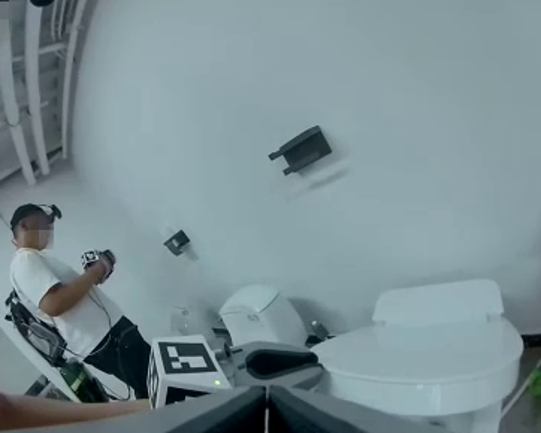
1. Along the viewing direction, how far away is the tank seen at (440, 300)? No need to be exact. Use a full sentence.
The tank seen at (440, 300) lies at roughly 57 cm from the camera.
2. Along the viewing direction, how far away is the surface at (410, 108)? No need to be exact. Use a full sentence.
The surface at (410, 108) lies at roughly 57 cm from the camera.
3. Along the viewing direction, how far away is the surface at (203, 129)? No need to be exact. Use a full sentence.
The surface at (203, 129) lies at roughly 100 cm from the camera.
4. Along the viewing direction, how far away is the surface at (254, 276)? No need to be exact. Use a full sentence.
The surface at (254, 276) lies at roughly 132 cm from the camera.
